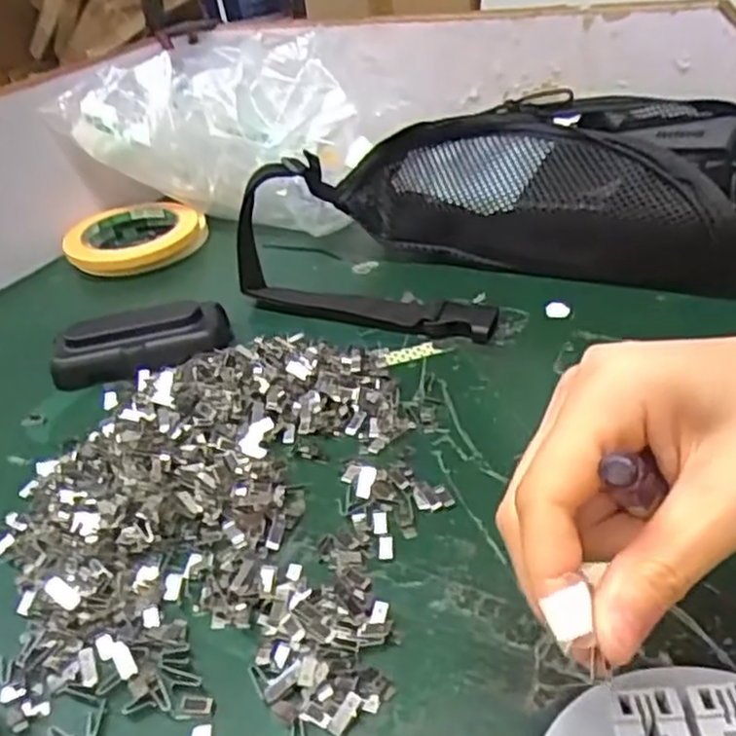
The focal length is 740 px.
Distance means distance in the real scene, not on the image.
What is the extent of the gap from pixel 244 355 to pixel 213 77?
260 mm

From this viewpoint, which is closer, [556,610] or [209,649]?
[556,610]

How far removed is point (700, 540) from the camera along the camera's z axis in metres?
0.190

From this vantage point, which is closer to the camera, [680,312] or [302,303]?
[680,312]

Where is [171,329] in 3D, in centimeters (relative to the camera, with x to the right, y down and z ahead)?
(-12.0, -2.4, 45.4)

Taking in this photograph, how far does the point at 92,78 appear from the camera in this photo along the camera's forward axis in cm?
58.9

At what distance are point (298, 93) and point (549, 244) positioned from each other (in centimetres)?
22.0

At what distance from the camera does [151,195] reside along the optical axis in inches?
24.73

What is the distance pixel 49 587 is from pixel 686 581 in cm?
25.1

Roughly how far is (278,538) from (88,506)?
9.2 cm

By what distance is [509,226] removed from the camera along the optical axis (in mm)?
468

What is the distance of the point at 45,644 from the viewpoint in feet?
0.952

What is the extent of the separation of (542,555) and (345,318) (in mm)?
290

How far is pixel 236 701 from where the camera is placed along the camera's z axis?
0.857ft

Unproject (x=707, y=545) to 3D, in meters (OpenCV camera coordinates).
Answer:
(0.087, 0.046, 0.190)

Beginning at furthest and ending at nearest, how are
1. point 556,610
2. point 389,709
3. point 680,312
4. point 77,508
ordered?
point 680,312 → point 77,508 → point 389,709 → point 556,610

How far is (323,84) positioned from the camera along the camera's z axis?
517 millimetres

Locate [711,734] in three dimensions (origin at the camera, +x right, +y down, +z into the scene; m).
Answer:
(0.100, 0.107, 0.216)

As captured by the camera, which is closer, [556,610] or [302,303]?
[556,610]

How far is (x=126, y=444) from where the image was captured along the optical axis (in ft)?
1.213

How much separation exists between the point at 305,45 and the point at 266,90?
4.4cm

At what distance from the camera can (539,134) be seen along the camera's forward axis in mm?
471

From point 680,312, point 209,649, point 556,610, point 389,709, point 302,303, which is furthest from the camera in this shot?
point 302,303
